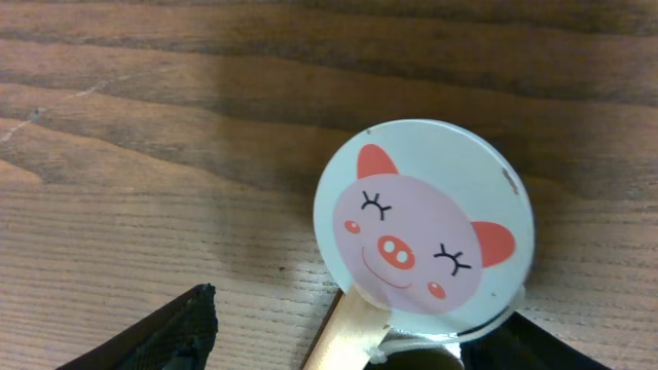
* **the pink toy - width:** 3 cm.
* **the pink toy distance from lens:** 7 cm.
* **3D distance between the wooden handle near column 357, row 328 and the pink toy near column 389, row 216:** 3 cm.
